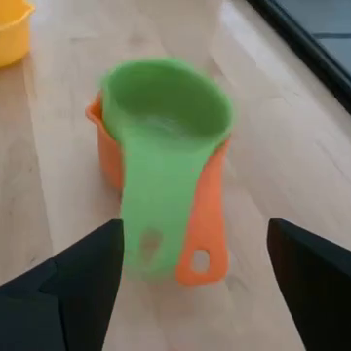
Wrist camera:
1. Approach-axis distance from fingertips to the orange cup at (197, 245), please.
~3.4 centimeters.
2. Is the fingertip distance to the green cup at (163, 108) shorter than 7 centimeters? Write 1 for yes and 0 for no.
0
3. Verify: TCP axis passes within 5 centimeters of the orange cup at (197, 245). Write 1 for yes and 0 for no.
1
